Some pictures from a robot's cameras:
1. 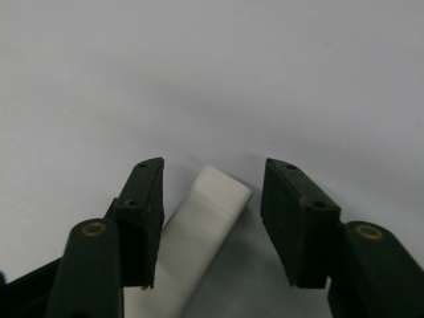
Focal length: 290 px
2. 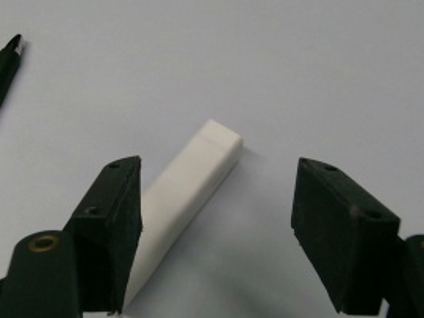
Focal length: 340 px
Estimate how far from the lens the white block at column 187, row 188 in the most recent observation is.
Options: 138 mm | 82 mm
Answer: 138 mm
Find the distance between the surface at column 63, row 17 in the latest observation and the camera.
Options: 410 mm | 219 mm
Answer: 219 mm
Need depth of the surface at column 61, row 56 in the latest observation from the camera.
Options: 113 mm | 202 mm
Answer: 202 mm
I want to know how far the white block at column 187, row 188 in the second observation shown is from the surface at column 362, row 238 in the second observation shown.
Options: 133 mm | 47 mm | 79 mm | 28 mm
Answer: 79 mm
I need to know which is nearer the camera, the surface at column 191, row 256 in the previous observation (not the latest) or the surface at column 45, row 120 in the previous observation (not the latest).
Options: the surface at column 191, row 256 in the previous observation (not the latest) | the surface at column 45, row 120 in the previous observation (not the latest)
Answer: the surface at column 191, row 256 in the previous observation (not the latest)
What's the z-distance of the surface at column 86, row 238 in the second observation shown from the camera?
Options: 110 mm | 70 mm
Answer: 70 mm
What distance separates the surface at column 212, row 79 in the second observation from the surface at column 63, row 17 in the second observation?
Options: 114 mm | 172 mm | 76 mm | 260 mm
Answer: 114 mm
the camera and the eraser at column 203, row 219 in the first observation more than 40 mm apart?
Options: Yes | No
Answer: Yes
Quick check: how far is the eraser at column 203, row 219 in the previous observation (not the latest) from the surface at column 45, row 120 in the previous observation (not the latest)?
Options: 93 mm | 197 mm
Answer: 93 mm
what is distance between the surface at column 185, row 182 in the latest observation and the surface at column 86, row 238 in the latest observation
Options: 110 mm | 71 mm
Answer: 71 mm
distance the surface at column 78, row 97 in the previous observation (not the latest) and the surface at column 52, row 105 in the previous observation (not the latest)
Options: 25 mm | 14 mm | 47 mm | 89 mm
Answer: 14 mm
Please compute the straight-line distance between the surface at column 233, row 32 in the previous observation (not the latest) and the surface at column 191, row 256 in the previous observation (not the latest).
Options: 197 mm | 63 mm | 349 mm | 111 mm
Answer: 111 mm
